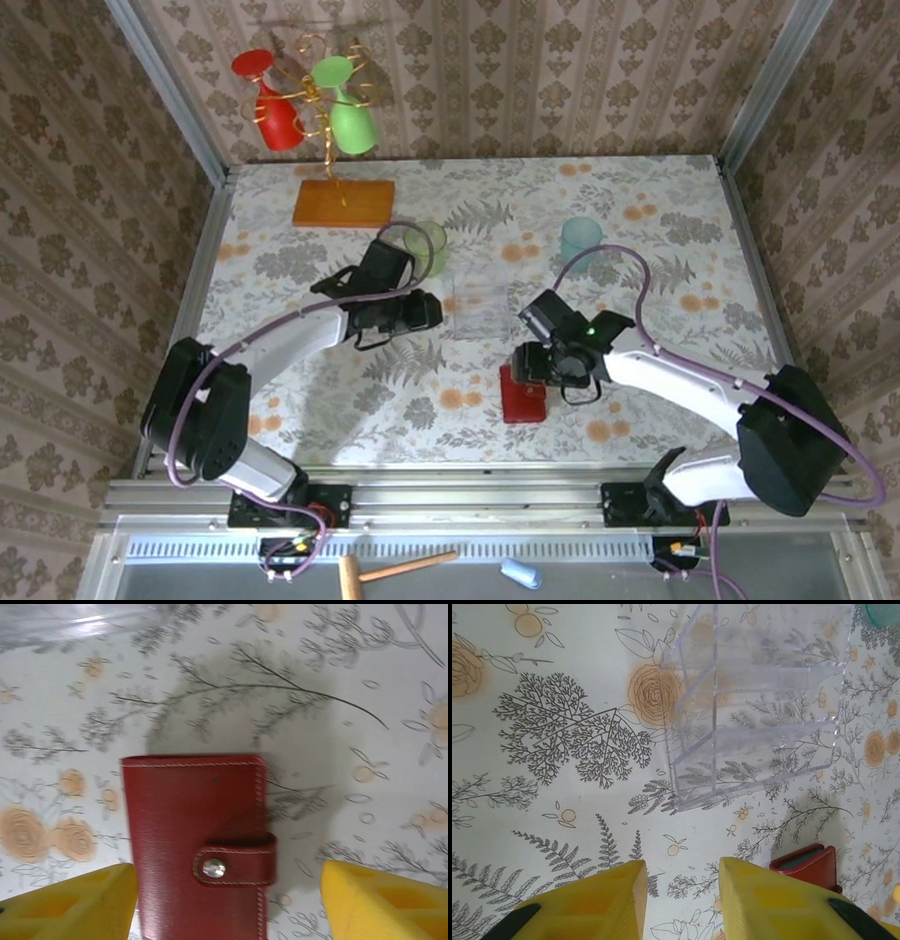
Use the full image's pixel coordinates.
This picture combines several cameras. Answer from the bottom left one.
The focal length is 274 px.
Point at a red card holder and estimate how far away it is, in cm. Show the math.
Position in the image: (195, 834)
Edge pixels: (132, 849), (276, 846)
Size in the image = √((276 - 132)² + (849 - 846)²) = 144 px
Physical size ≈ 7.4 cm
Distance = focal length · physical size / size in the image = 274 · 7.4 / 144 = 14.1 cm
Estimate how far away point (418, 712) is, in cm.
12.2
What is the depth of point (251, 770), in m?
0.126
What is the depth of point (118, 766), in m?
0.158
